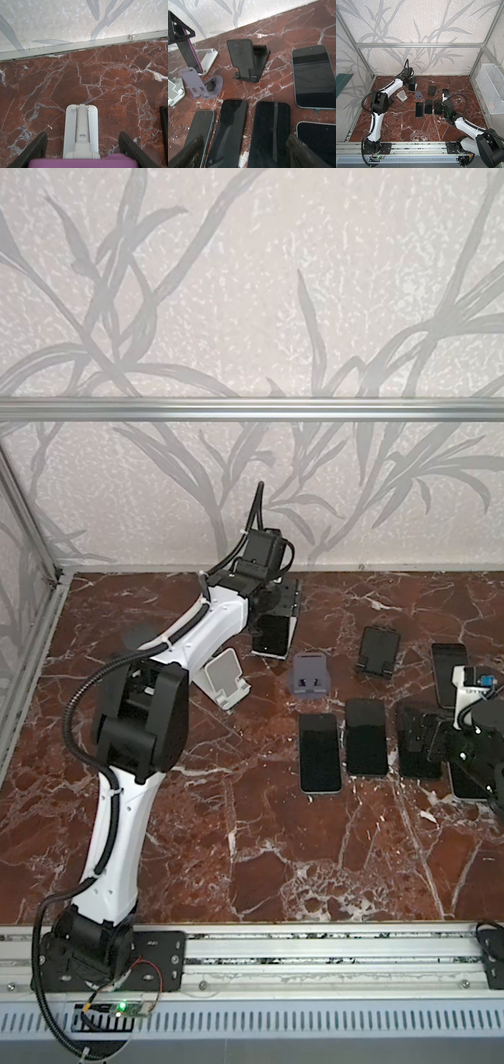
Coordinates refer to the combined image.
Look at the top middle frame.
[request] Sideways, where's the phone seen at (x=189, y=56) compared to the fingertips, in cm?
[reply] 18.1 centimeters left
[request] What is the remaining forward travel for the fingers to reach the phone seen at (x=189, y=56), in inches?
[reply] about 10.4 inches
